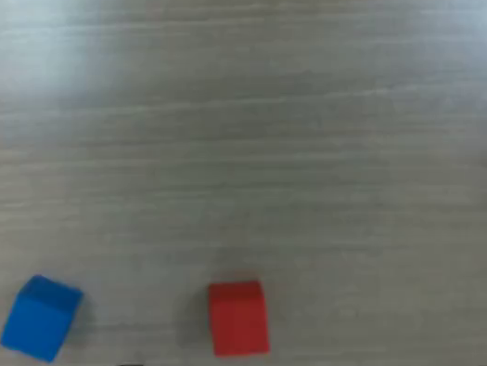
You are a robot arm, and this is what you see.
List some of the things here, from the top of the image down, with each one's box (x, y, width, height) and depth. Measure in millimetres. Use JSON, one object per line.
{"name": "blue cube", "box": [0, 275, 83, 87], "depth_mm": 250}
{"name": "red cube", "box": [209, 281, 61, 76], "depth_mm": 251}

